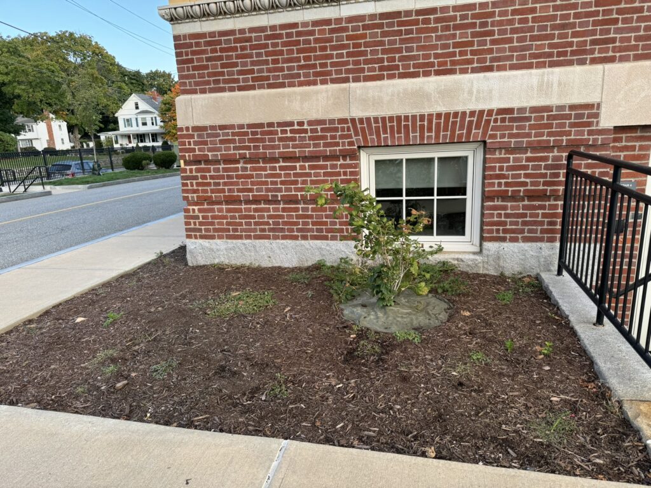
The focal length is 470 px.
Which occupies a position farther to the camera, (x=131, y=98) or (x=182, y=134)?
(x=131, y=98)

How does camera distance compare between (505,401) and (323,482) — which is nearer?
(323,482)

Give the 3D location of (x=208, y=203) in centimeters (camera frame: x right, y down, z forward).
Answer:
(-138, -48, 546)

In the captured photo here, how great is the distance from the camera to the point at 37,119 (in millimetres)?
50375

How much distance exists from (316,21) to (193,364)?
11.7 ft

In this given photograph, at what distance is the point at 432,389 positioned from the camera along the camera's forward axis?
2.87m

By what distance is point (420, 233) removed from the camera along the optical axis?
5270 mm

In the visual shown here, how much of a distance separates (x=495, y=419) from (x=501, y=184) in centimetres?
277

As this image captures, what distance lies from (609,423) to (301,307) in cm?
245

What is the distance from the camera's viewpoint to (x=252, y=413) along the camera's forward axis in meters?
2.74

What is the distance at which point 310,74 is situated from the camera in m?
4.89

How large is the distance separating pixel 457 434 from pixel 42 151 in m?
29.2

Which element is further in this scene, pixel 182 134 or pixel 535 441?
pixel 182 134

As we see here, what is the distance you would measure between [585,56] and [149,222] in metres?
8.76

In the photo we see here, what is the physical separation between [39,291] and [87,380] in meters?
2.52

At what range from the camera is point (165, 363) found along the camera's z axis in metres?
3.34

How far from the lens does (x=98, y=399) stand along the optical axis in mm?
2992

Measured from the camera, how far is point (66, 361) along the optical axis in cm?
350

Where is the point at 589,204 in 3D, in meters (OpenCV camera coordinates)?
(2.03, -0.31, 3.57)

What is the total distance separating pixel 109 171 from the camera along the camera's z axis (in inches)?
1169

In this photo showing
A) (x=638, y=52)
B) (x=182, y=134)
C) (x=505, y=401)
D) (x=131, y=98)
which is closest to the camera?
(x=505, y=401)

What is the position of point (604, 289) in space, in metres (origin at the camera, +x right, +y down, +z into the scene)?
(1.92, 0.31, 3.20)

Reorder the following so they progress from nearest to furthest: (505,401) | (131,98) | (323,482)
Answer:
1. (323,482)
2. (505,401)
3. (131,98)
